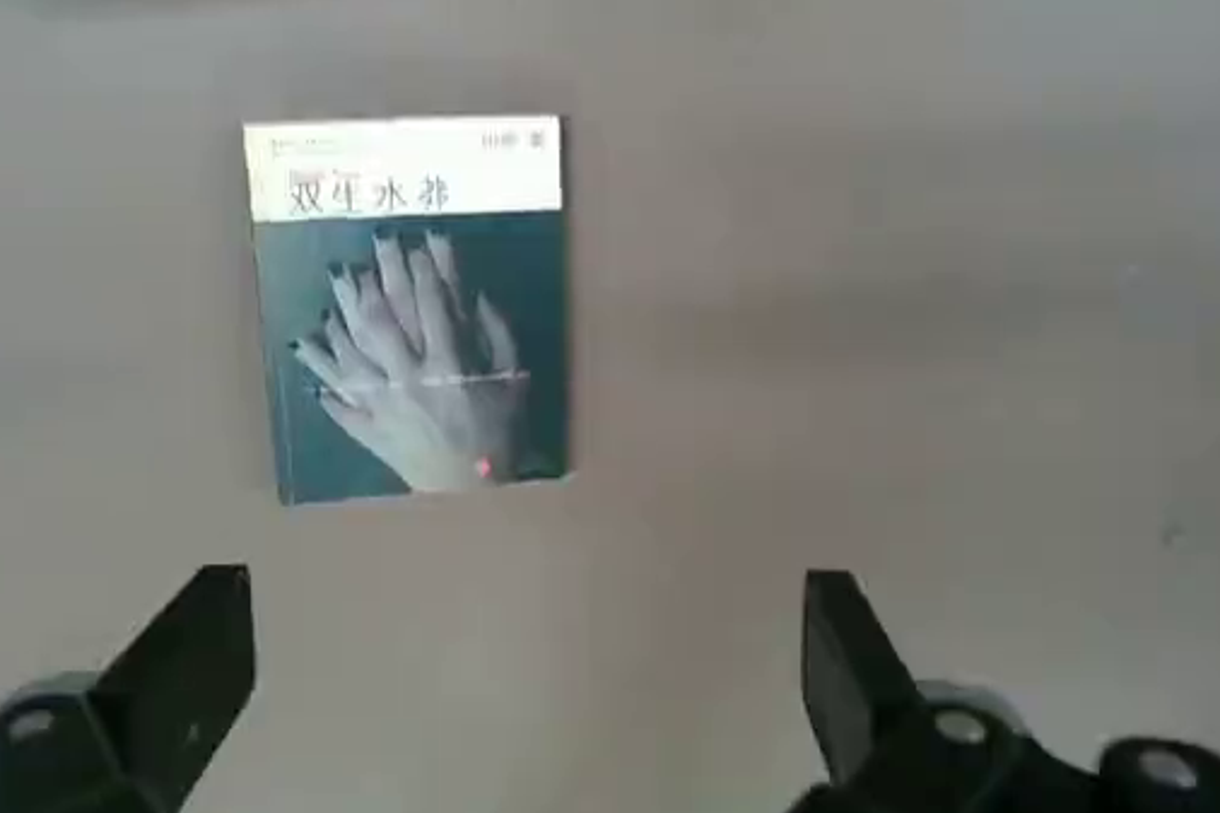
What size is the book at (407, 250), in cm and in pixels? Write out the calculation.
Actual size: about 20.8 cm
Edges: (402, 120), (418, 491)
Apparent size = sqrt((418 - 402)^2 + (491 - 120)^2) = 371 px
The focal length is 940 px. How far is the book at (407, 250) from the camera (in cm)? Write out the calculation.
Distance = focal length * actual size / apparent size = 940 * 20.8 / 371 = 52.7 cm
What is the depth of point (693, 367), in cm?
54.2
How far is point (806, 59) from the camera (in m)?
0.501
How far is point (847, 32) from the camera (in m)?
0.497
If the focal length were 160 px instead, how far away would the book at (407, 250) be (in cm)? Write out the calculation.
Distance = focal length * actual size / apparent size = 160 * 20.8 / 371 = 9.0 cm
